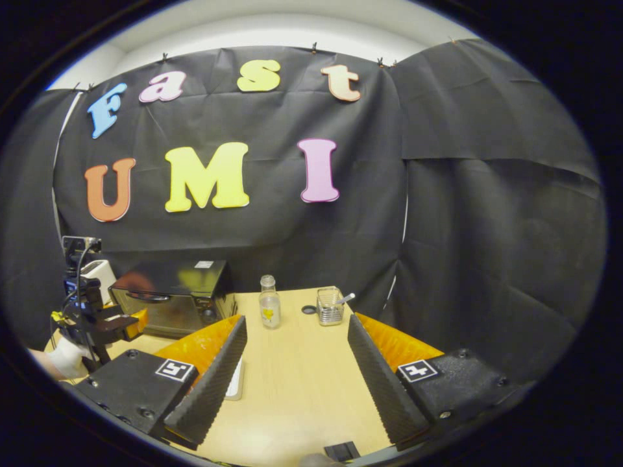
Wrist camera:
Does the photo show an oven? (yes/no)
Yes
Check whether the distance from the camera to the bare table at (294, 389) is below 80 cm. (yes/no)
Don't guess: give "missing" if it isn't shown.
Yes
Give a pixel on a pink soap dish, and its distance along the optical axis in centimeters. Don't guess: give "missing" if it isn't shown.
missing
